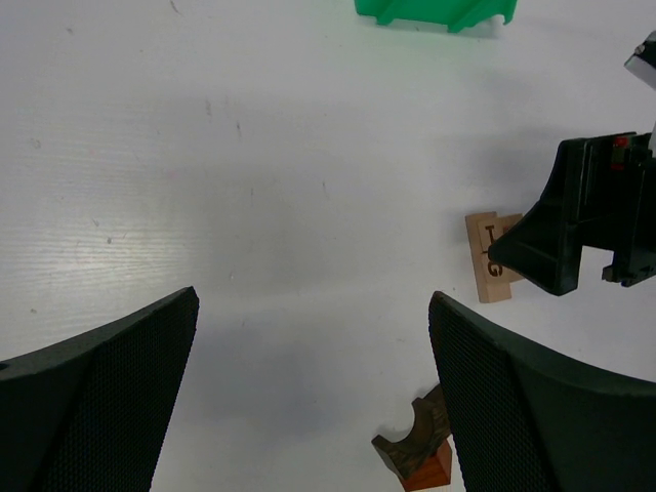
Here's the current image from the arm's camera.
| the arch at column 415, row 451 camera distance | 330 mm |
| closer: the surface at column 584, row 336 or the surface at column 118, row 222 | the surface at column 118, row 222 |
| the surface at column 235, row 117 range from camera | 332 mm |
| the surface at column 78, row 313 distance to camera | 275 mm |
